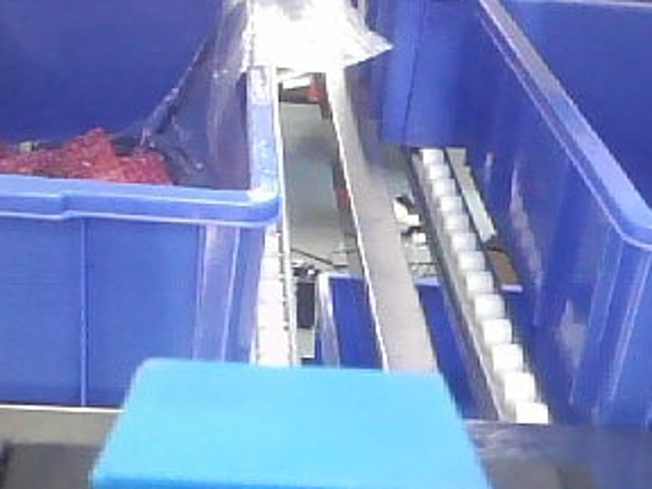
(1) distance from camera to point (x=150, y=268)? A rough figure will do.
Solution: 63 centimetres
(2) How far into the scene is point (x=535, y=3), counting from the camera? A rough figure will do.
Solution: 102 centimetres
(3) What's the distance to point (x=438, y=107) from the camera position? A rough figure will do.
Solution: 110 centimetres
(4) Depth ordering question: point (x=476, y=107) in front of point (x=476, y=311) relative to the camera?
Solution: No
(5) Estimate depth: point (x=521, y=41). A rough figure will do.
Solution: 91 centimetres
